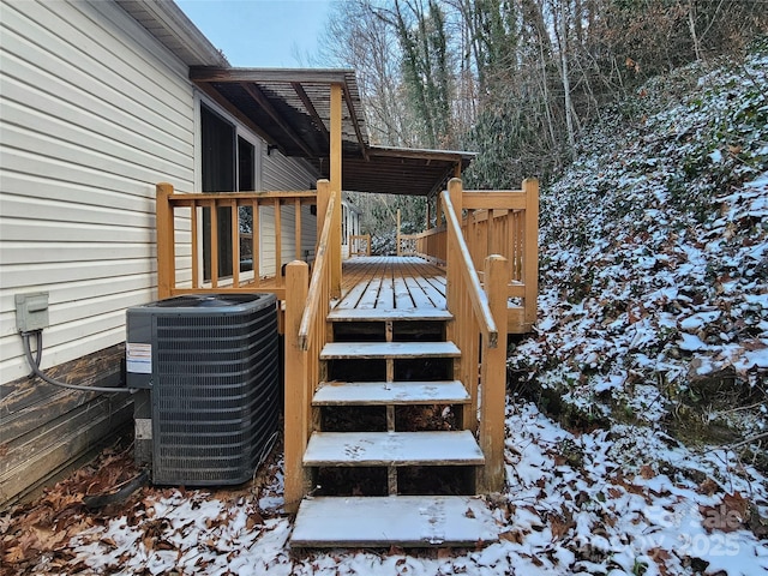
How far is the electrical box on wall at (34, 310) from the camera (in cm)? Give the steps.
Edges: (32, 292), (32, 332)
Real span ~ 23.7 cm
Span in pixels = 332 - 292 = 40 px
Focal length ~ 430 px
Distance from the camera = focal length * real span / span in pixels = 430 * 23.7 / 40 = 254.8 cm
